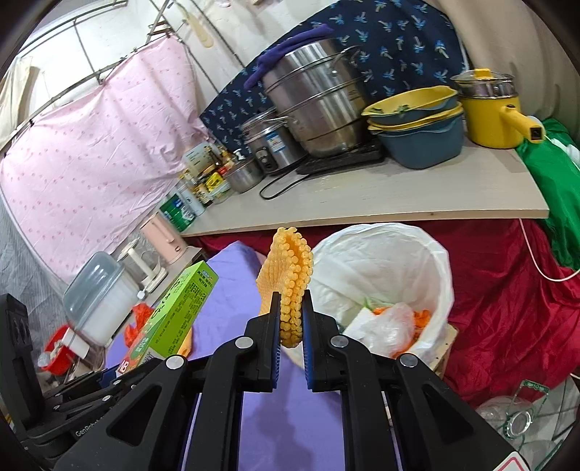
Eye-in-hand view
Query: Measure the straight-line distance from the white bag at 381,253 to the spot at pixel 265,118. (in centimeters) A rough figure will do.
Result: Somewhere around 67cm.
